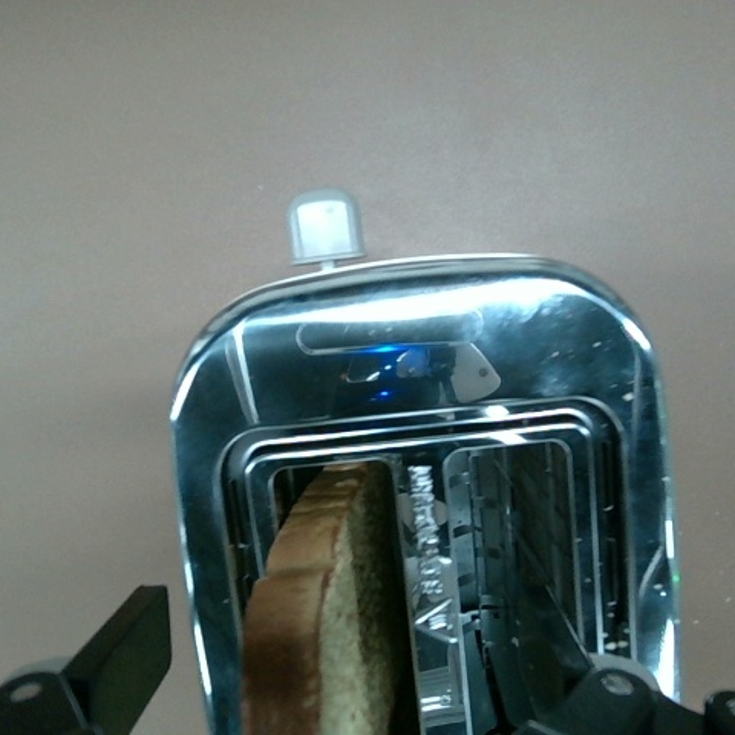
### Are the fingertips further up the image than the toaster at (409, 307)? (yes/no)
no

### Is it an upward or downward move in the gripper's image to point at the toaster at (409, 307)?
up

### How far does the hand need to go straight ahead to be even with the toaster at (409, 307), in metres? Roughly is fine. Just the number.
0.01

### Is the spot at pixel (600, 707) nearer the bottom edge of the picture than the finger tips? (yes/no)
yes

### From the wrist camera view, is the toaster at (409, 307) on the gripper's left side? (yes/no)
no

